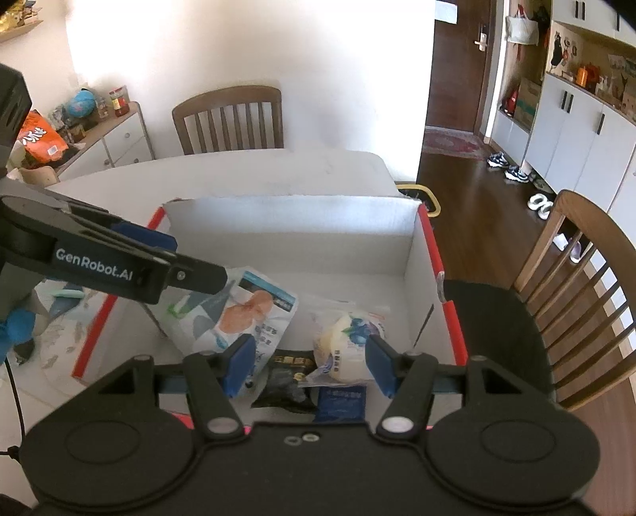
Let me know the depth of pixel [342, 233].
12.3 inches
How much distance separates the camera from pixel [335, 241]?
12.6 inches
In terms of depth, which comes first from the camera: pixel [216, 314] or pixel [353, 137]?
pixel [216, 314]
pixel [118, 151] further than 27 inches from cam
Reply YES or NO.
YES
Quick one: pixel [131, 80] or pixel [527, 198], which is farther out from the camera?
pixel [527, 198]
I'm wondering how far pixel [527, 198] is from pixel [335, 241].
88.4 inches
Estimate the real-world distance between pixel [131, 80] and pixel [342, 233].
53.5 inches
In the actual world, pixel [216, 314] is how far from pixel [118, 151]?
45.7 inches
